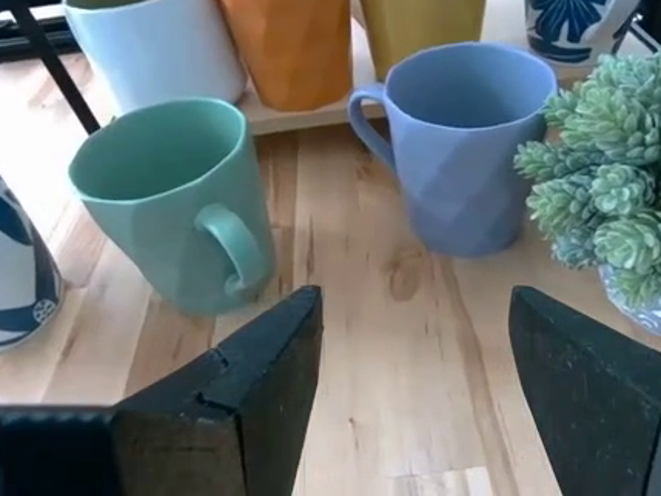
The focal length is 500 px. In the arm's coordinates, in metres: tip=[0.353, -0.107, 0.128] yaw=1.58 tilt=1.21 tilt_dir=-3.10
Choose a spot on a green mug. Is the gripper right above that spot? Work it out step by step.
Green mug: at (164, 170)
Where the gripper would land: below the image
Error right in the image ≈ -0.141 m
Error up in the image ≈ 0.169 m
Image right, in the arm's axes = (cos(yaw), sin(yaw)) = (cos(1.58), sin(1.58)) = (-0.009, 1.000)
Image up, in the arm's axes = (-sin(yaw), cos(yaw)) = (-1.000, -0.009)
Move = error right * image right + error up * image up = -0.141 * (-0.009, 1.000) + 0.169 * (-1.000, -0.009) = (-0.168, -0.143) m
New position = tip + move = (0.353, -0.107) + (-0.168, -0.143) = (0.185, -0.250) m
Length of the move = sqrt((-0.168)^2 + (-0.143)^2) = 0.221 m
Lined up (within 0.02 m)? 0.221 >= 0.02, so no
